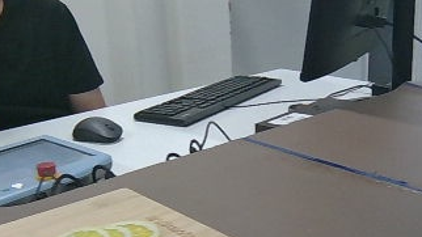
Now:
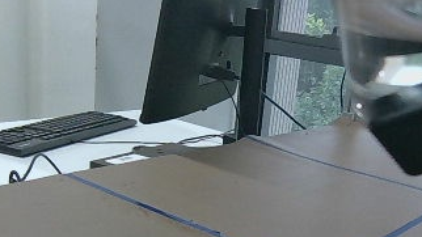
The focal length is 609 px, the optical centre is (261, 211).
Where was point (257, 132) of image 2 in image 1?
[410, 78]
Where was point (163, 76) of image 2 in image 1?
[319, 32]
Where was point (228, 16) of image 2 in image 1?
out of view
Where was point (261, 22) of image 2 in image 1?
out of view
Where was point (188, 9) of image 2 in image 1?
out of view
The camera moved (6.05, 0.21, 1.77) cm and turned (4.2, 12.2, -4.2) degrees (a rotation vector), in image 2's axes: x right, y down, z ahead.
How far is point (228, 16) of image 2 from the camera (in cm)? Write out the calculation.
Match in image 1: out of view, so can't triangulate
Depth by eye ≈ 119.8 cm
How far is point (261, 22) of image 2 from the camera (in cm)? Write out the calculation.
Match in image 1: out of view, so can't triangulate
Depth by eye ≈ 119.8 cm
